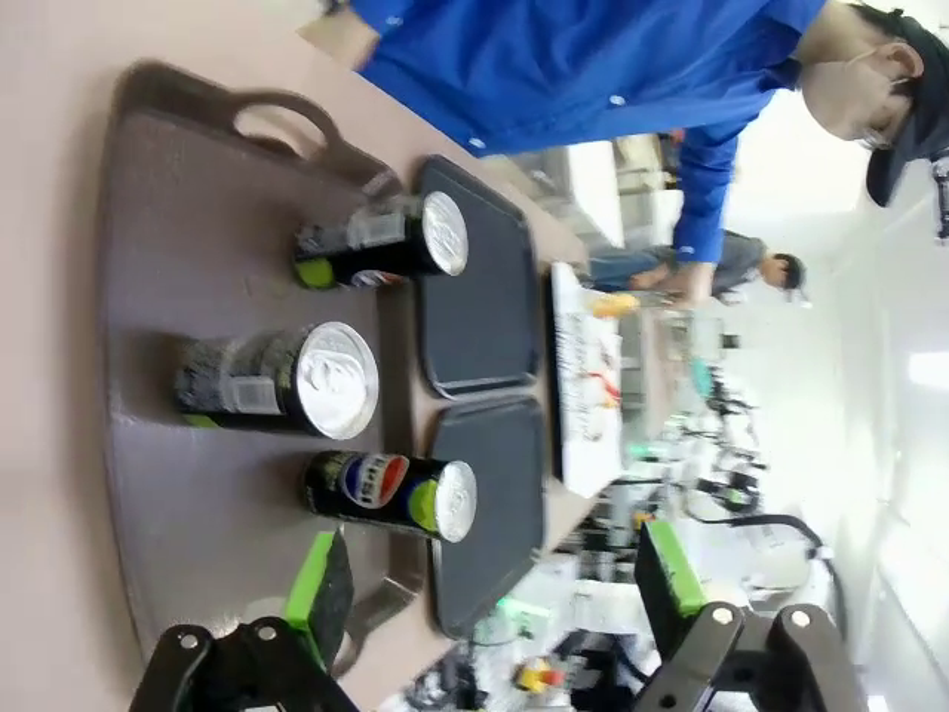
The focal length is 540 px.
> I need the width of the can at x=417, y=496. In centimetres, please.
It measures about 4.7 cm.
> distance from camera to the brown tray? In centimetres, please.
It's 30.4 cm away.
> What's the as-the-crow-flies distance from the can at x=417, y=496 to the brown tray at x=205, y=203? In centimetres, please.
About 22.9 cm.
